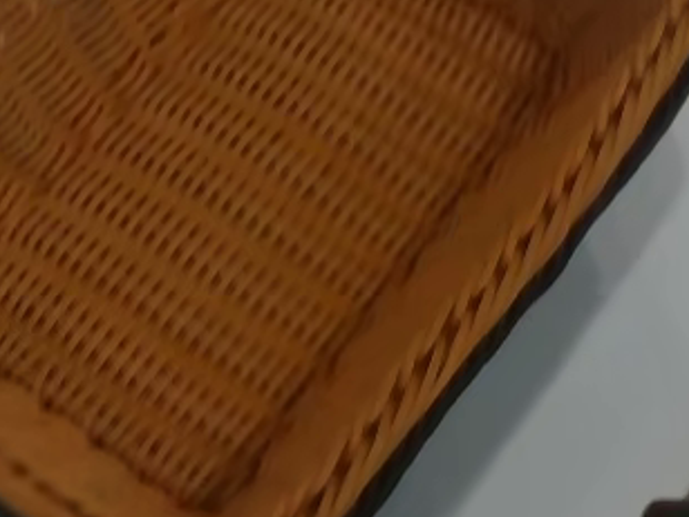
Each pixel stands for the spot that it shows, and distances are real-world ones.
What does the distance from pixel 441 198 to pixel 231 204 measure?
0.076 metres

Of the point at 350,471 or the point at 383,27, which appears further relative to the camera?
the point at 383,27

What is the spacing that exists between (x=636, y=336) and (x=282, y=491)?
0.674 feet

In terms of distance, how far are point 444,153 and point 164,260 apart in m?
0.112

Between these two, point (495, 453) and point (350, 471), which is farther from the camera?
point (495, 453)

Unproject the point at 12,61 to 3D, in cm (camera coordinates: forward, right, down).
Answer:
(46.5, -11.4, -6.8)

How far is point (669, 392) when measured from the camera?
1.718 ft

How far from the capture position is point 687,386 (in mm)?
525

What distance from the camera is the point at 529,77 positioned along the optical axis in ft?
1.731

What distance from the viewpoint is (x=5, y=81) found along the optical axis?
467 millimetres

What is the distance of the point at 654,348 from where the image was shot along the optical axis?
0.533 meters

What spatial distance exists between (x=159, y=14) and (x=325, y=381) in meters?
0.160

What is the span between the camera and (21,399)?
43.8 cm

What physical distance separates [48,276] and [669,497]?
235 mm

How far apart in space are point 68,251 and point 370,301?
0.109m

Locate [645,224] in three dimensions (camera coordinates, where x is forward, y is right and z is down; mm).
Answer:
(560, 118, -13)

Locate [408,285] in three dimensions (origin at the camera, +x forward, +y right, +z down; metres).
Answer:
(0.478, 0.022, 0.009)

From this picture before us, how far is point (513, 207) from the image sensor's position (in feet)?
1.430

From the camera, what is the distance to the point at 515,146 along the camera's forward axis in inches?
20.16

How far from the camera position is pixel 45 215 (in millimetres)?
490
